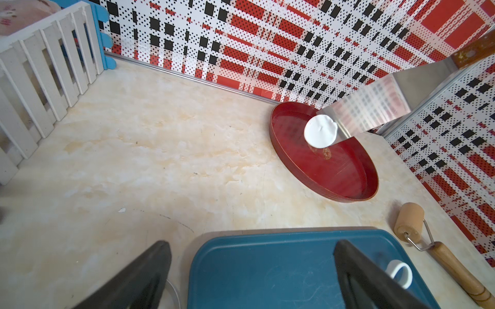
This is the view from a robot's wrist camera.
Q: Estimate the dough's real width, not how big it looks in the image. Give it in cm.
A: In reality, the dough is 6.4cm wide.
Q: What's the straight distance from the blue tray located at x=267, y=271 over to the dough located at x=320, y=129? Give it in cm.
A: A straight line from the blue tray located at x=267, y=271 to the dough located at x=320, y=129 would be 26.0cm long.
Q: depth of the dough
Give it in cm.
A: In camera coordinates, the dough has a depth of 35.5cm.
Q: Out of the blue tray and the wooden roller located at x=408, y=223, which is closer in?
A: Between the blue tray and the wooden roller located at x=408, y=223, the lens is nearest to the blue tray.
